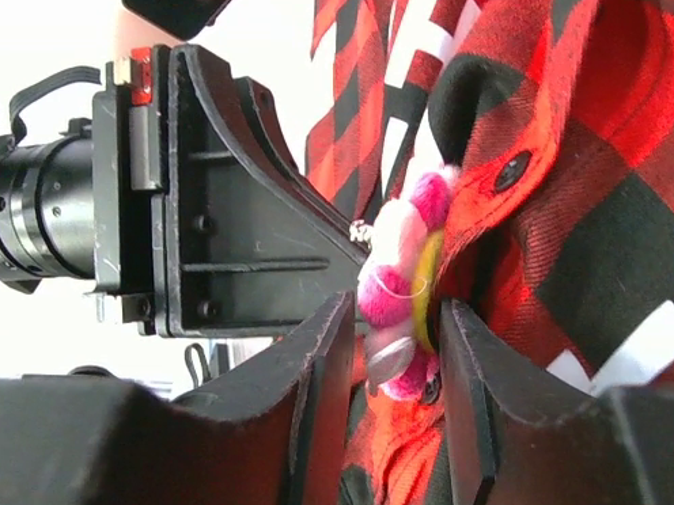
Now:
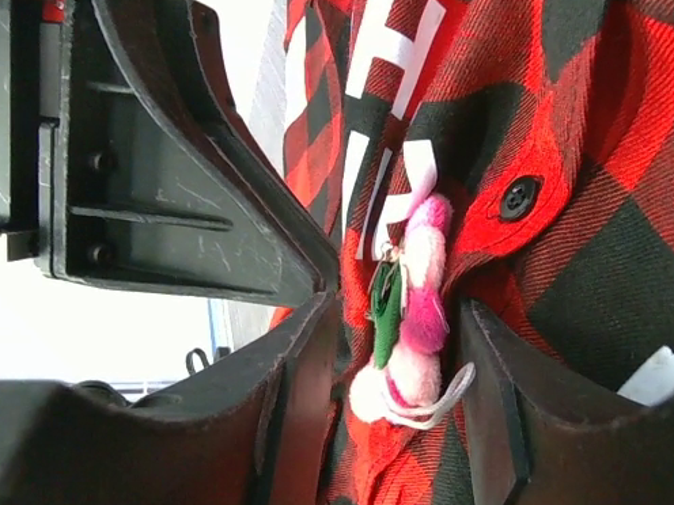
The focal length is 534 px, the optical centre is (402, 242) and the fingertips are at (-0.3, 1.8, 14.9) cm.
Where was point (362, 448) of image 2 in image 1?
[381, 420]
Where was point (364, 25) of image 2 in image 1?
[406, 19]
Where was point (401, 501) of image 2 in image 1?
[422, 476]
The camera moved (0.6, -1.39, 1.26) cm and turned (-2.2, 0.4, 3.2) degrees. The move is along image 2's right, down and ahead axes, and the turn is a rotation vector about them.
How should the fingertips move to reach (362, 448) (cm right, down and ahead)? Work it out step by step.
Same point in image 1: (381, 420)
Lens distortion: small
Without the rotation = (381, 420) rotated by (2.2, -0.4, -3.2) degrees = (387, 399)
Parallax in y = 399 - 448 = -49 px
Pixels from centre = 399 - 242 = 157 px
Depth = (focal length · move down - pixels from centre · move ahead) / parallax = (534 · (-1.39) - 157 · 1.26) / (-49) = (-742.26 - 197.82) / (-49) = -940.08 / (-49) = 19.2 cm
Right of the camera = (x - centre x) · depth / focal length = (362 - 402) · 19.2 / 534 = -1.4 cm
Down from the camera = (y - centre y) · depth / focal length = (448 - 242) · 19.2 / 534 = 7.4 cm
Offset = (right, down, depth) - fingertips = (-1.4, 7.4, 19.2) - (-0.3, 1.8, 14.9) = (-1.1, 5.6, 4.3) cm
Between the fingers? no
